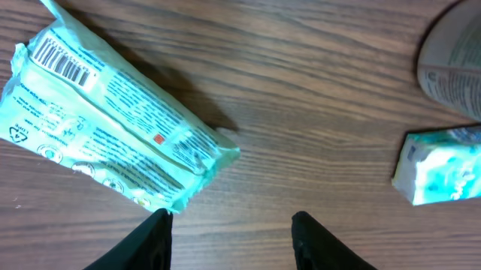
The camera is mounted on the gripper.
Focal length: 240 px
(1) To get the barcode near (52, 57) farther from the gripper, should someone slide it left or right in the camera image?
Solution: left
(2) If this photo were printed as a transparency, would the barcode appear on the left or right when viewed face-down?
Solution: right
